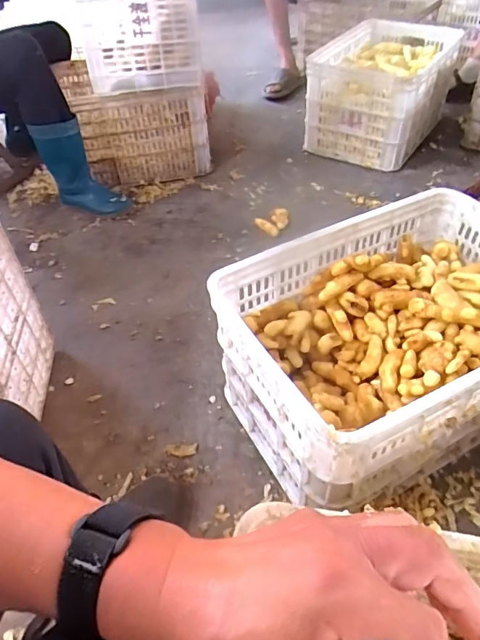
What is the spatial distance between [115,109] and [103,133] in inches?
3.32

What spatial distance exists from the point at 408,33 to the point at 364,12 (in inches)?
14.39

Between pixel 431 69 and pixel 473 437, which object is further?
pixel 431 69

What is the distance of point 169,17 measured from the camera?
3.784 feet

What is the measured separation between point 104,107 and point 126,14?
0.233m

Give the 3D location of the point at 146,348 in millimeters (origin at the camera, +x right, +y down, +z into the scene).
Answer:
(-208, 64, 1032)

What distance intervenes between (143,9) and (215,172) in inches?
19.30

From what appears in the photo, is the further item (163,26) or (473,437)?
(163,26)

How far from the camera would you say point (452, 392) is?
21.95 inches

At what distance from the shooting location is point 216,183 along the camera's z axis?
4.813 feet

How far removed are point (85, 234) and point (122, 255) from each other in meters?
0.166

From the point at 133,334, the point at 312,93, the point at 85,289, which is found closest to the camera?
the point at 133,334

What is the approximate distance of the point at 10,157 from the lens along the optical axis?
5.146 ft

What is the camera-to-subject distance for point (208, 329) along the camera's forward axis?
3.390 feet

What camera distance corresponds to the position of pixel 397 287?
0.836 metres

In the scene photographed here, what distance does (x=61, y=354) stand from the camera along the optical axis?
1.016m

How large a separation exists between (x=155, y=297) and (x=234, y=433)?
0.422m

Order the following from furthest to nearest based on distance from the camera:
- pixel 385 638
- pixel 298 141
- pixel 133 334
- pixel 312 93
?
pixel 298 141 → pixel 312 93 → pixel 133 334 → pixel 385 638

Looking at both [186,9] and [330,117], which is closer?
[186,9]

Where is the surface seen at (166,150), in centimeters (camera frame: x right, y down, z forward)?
(-22.7, -52.3, 143.6)

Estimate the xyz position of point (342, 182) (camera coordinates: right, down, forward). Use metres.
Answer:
(0.319, -0.427, 1.445)

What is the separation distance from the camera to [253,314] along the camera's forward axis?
81.1 centimetres

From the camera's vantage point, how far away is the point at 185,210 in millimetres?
1388
